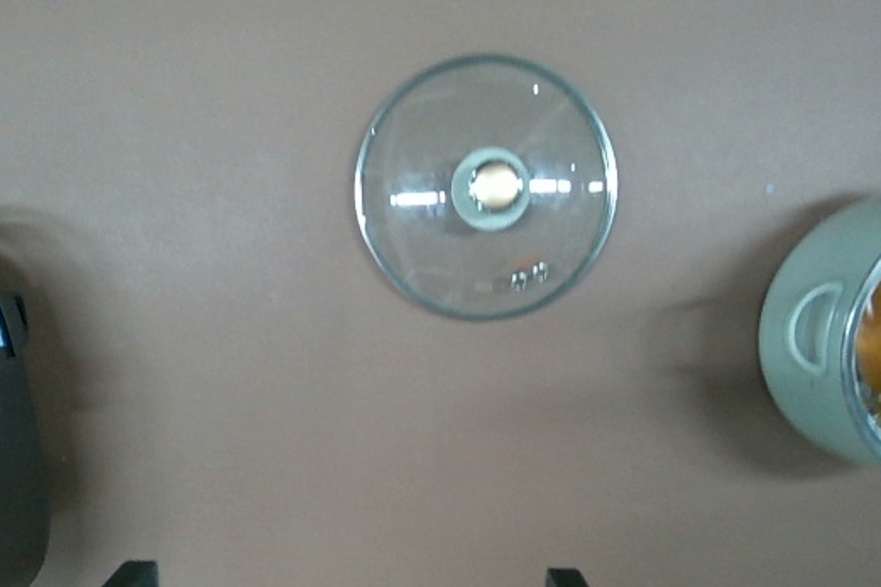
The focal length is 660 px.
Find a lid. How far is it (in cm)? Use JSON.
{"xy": [487, 178], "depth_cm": 59.4}
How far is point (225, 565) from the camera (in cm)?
65.4
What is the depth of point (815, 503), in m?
0.647
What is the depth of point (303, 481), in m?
0.642
